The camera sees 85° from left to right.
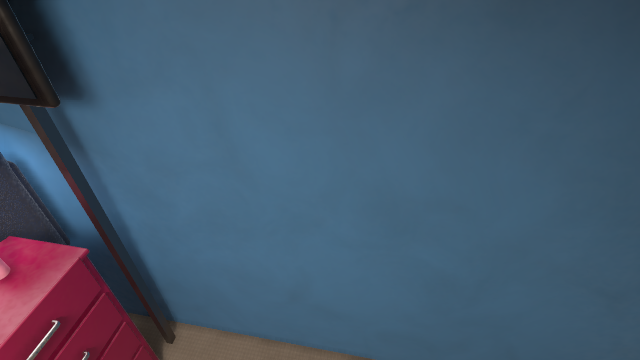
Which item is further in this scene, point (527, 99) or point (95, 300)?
point (95, 300)

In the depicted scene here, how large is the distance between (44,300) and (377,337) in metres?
1.64

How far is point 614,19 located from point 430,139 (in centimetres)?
53.5

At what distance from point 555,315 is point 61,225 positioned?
101.07 inches

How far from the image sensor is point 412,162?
1.24 meters

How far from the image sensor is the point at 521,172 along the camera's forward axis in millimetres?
1181

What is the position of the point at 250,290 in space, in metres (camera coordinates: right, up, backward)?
(-0.396, -0.630, -2.002)

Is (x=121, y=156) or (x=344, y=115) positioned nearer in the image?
(x=344, y=115)

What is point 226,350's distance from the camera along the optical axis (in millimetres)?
2307

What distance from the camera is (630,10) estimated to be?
84.3 centimetres

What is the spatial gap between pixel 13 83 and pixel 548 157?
1.67m

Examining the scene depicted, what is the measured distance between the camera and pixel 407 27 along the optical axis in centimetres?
96.1

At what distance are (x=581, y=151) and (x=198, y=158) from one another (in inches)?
52.99

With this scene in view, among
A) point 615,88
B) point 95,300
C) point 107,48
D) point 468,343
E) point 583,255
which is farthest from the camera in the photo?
point 468,343

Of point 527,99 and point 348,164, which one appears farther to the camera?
point 348,164

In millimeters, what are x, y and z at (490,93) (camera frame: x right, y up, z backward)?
(501, 254, -1032)

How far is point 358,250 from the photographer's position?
159.9 centimetres

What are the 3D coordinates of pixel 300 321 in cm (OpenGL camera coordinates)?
(-11.8, -85.5, -212.2)

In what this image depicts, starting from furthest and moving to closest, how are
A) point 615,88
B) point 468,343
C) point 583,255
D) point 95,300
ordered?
point 468,343 → point 95,300 → point 583,255 → point 615,88

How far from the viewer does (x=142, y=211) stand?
172.0cm

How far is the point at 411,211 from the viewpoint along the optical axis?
138.6 centimetres

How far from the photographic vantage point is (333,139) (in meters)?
1.24

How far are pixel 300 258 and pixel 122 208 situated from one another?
2.996 ft
